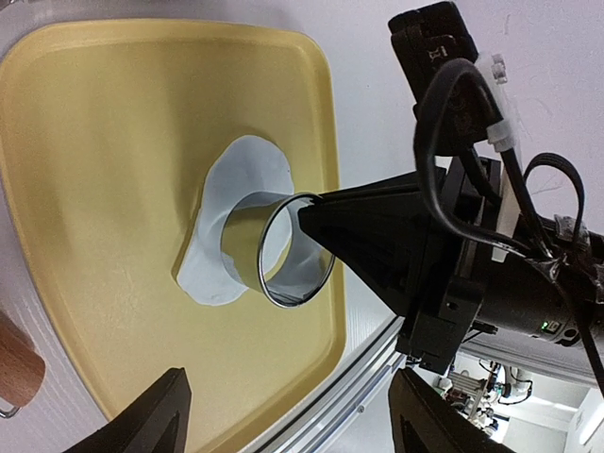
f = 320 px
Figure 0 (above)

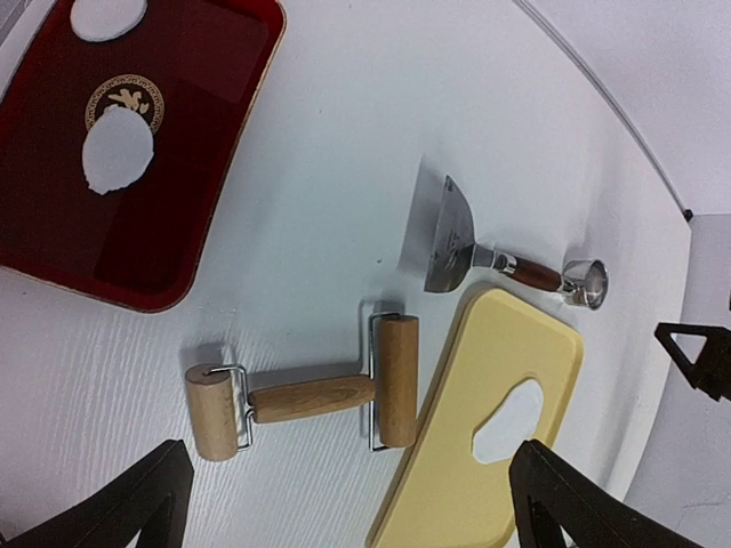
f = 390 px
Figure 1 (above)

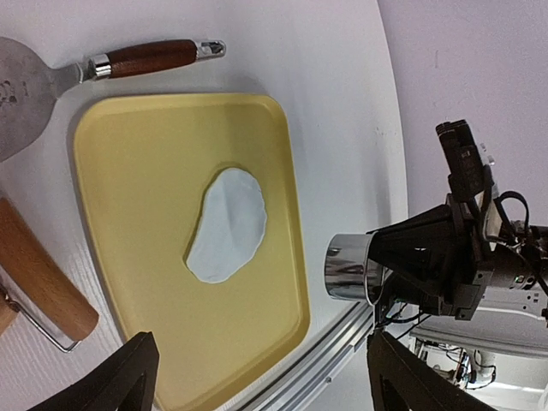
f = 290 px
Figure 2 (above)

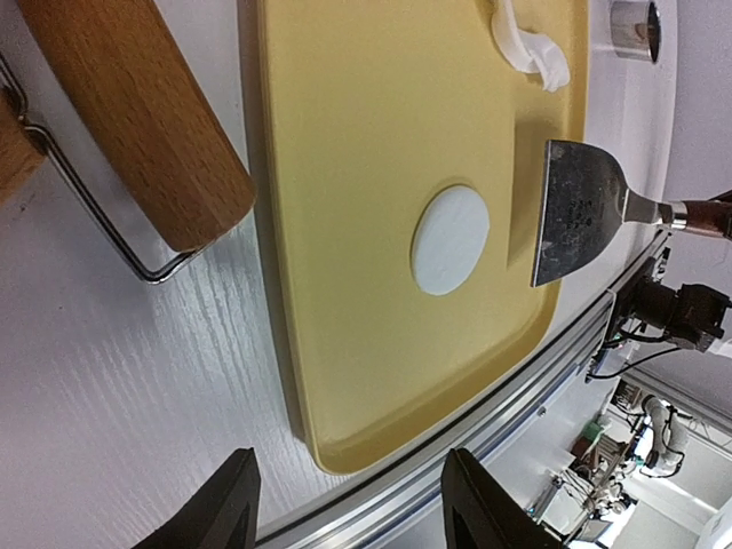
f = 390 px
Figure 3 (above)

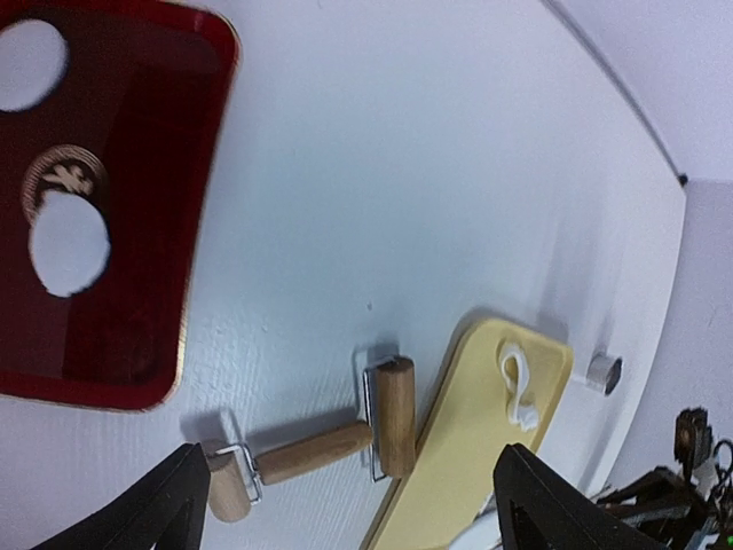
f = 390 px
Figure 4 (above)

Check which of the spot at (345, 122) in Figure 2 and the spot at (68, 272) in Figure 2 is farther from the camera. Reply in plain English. The spot at (345, 122) in Figure 2.
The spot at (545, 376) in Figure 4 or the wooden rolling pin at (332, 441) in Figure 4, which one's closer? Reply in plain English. The wooden rolling pin at (332, 441) in Figure 4 sits closer.
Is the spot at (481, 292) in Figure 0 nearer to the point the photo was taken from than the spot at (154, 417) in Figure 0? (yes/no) no
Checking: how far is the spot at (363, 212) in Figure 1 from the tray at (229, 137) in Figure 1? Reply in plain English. approx 4.5 in
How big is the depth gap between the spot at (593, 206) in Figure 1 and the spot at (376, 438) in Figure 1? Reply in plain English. It's 5.4 in deeper.
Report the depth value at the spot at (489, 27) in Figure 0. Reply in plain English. The camera is 18.5 in from the spot at (489, 27) in Figure 0.
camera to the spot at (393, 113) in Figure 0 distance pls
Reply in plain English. 13.4 in, roughly.
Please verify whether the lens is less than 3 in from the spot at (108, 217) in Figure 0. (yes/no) no
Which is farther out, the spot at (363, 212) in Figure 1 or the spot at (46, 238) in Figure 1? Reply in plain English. It's the spot at (363, 212) in Figure 1.
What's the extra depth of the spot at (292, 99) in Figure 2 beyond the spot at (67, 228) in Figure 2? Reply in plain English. Just about 6.7 in.
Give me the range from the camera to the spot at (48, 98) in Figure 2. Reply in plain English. 6.2 in.
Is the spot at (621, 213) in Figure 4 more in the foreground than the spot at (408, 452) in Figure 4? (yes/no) no
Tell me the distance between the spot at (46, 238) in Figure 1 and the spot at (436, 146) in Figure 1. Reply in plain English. I get 12.3 in.
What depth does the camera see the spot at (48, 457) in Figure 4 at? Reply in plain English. 7.3 in, roughly.
